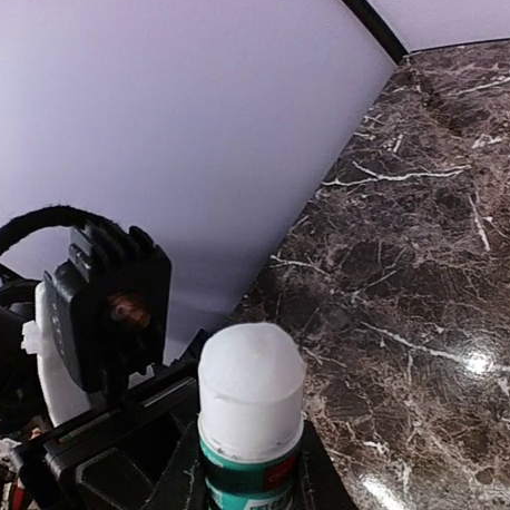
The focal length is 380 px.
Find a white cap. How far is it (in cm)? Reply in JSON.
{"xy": [252, 370], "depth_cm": 6.5}
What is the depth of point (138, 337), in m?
0.119
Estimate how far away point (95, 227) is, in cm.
10.8
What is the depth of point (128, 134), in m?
0.573
